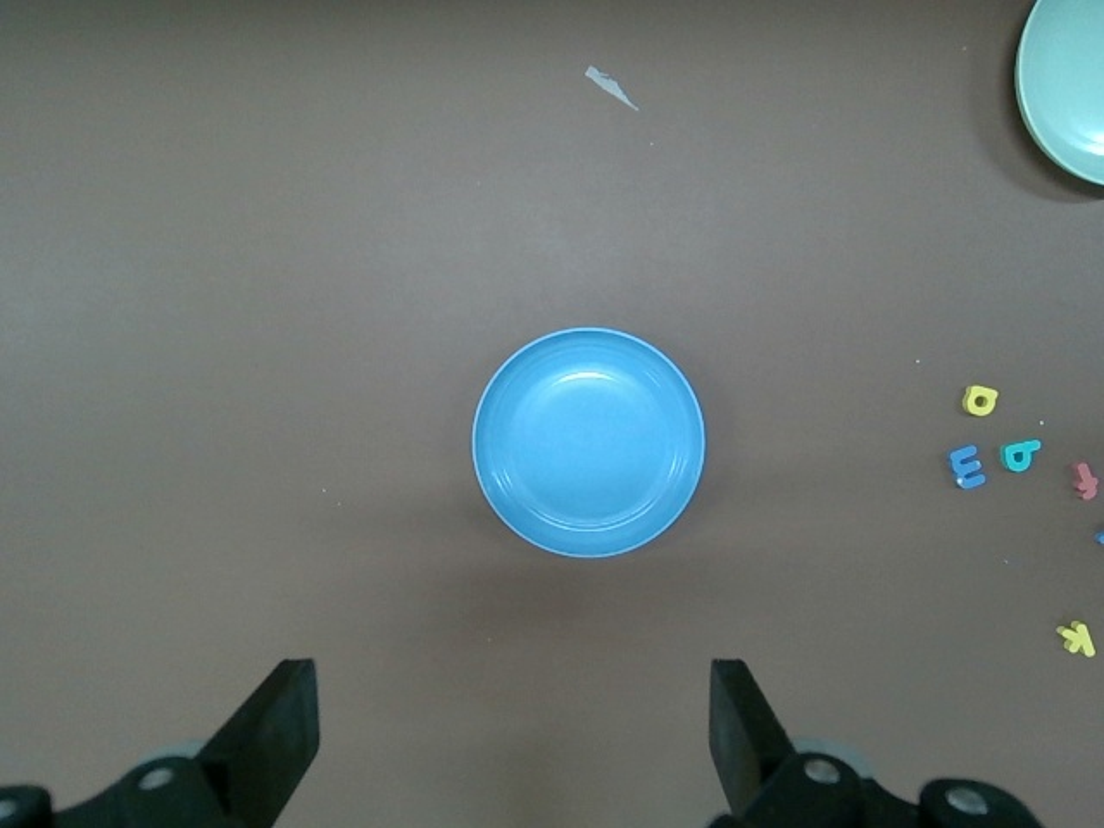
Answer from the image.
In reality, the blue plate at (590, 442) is 0.198 m wide.
